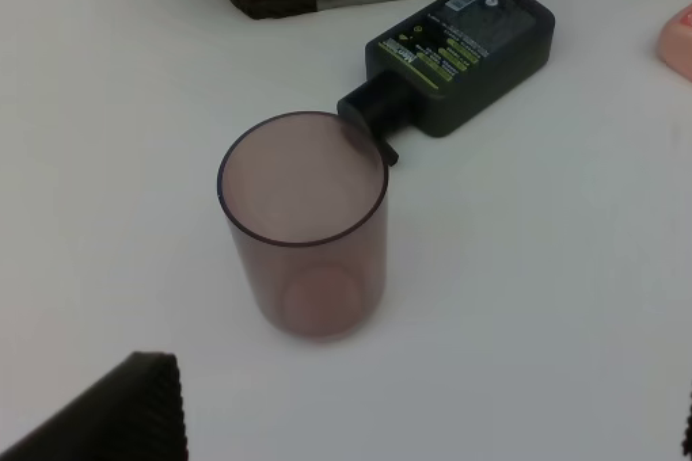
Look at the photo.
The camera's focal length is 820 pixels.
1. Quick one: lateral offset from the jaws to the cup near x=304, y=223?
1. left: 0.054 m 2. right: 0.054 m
1
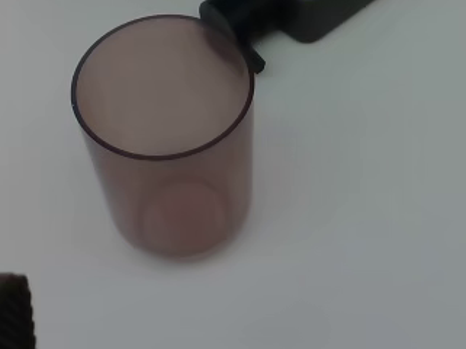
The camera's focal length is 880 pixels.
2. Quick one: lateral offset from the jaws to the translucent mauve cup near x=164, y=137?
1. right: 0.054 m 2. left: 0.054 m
2
